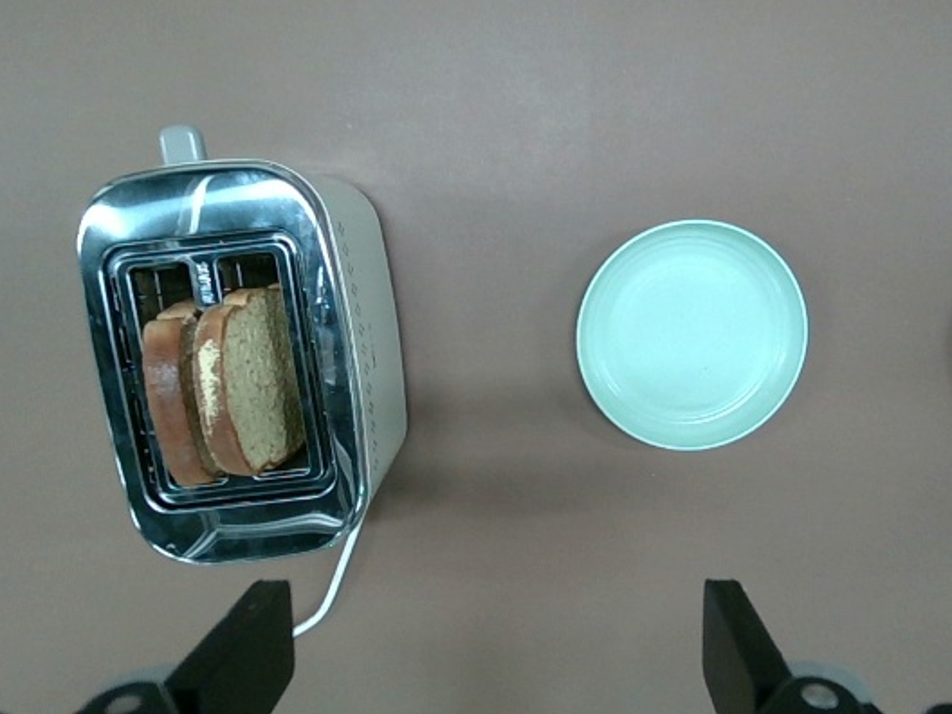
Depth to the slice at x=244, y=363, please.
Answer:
15.7 in
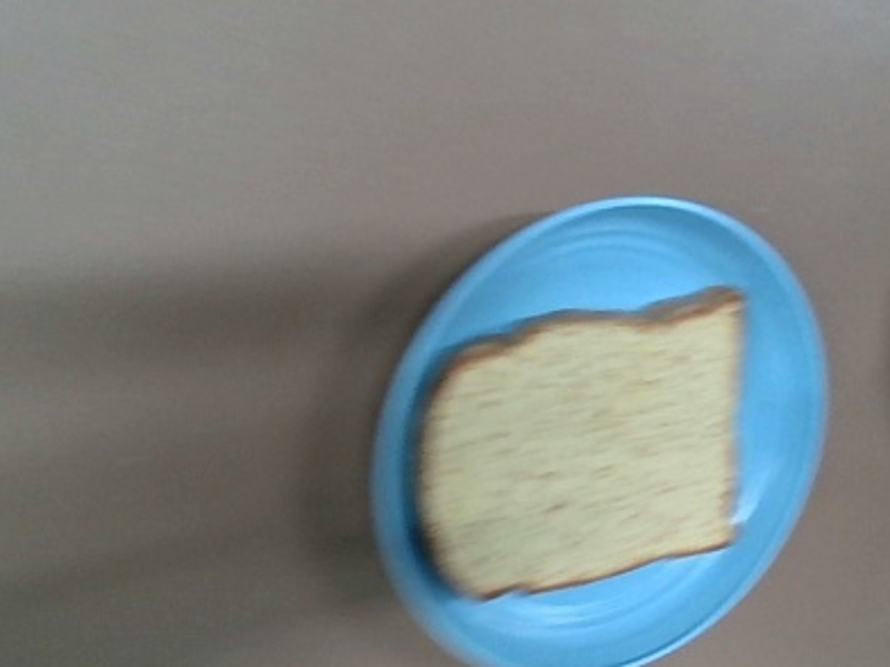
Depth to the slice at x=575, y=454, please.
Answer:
13.7 in
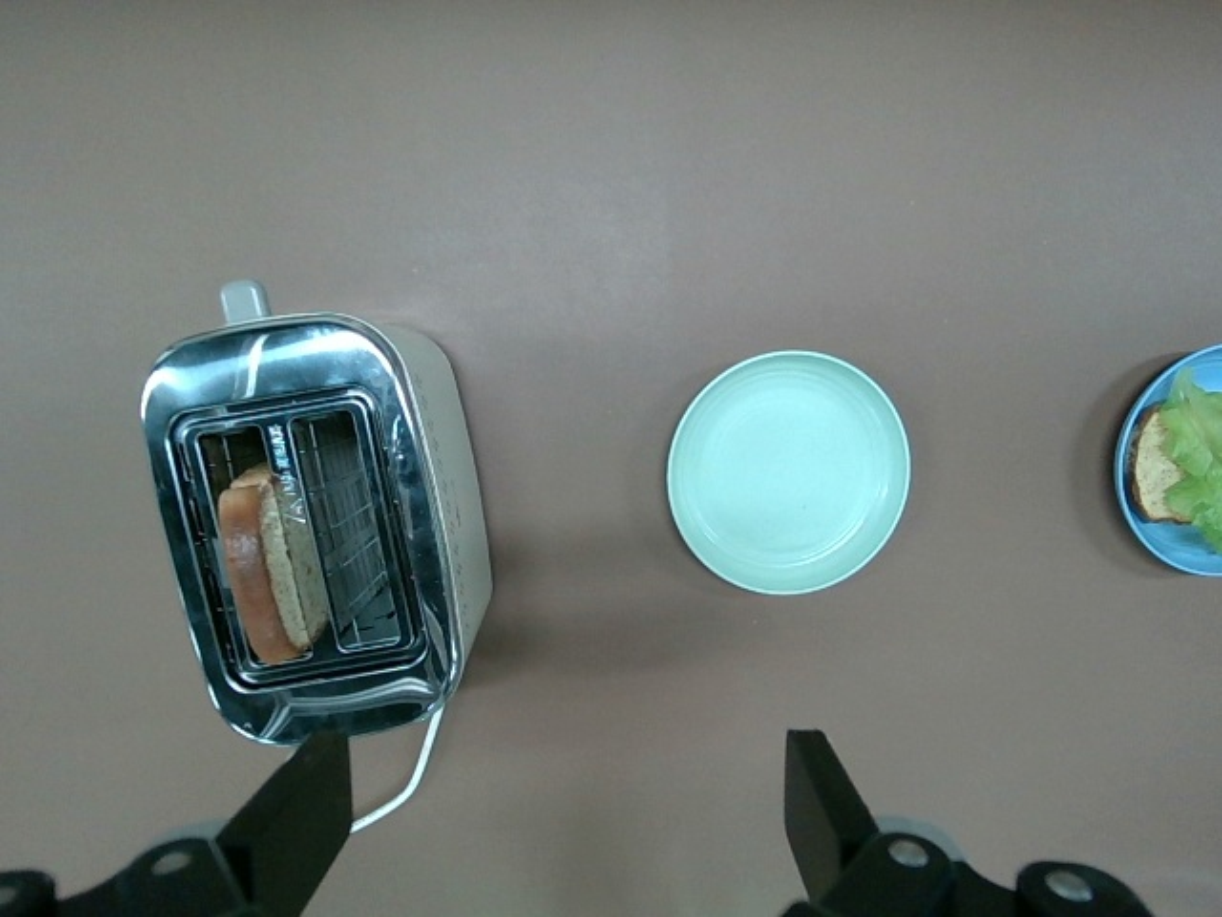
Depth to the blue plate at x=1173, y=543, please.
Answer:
24.9 in
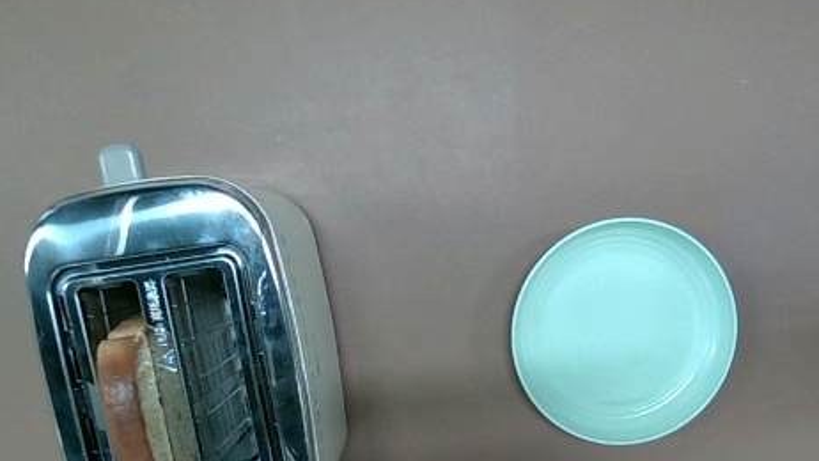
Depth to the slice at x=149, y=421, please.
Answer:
15.0 in
